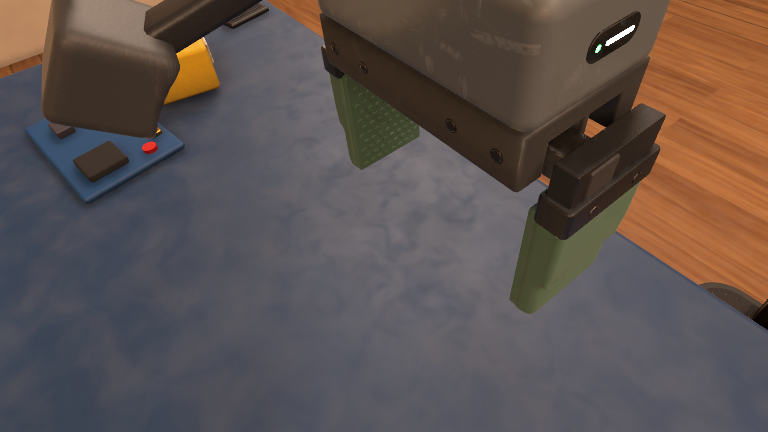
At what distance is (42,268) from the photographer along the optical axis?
0.448 metres

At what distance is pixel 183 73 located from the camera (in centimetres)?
59.2

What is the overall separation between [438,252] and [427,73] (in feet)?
0.992

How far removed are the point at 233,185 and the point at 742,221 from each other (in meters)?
1.452

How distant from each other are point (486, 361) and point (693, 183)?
1.424 meters

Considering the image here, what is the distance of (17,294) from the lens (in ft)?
1.412

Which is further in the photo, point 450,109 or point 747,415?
point 747,415

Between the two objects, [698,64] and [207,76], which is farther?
[698,64]

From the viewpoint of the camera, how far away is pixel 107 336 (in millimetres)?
394

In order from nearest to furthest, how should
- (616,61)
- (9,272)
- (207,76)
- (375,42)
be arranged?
(616,61), (375,42), (9,272), (207,76)

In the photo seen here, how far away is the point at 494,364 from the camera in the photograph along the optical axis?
0.353 metres

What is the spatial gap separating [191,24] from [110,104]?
0.025 m

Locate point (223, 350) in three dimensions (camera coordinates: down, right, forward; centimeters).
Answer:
(10.7, -12.7, 37.8)

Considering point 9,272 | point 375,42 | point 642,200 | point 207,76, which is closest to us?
point 375,42

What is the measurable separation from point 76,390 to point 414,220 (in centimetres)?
30.7

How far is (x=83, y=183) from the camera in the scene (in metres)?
0.512

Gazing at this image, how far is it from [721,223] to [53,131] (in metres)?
1.569

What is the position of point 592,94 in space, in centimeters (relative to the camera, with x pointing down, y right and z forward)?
(-3.2, 5.5, 12.6)

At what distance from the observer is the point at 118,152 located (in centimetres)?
52.6

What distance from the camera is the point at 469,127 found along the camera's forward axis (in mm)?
131

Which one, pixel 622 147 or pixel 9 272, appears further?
pixel 9 272

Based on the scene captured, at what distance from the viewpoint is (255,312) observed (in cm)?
39.9

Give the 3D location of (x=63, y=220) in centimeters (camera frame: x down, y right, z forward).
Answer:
(0.5, -32.8, 48.8)
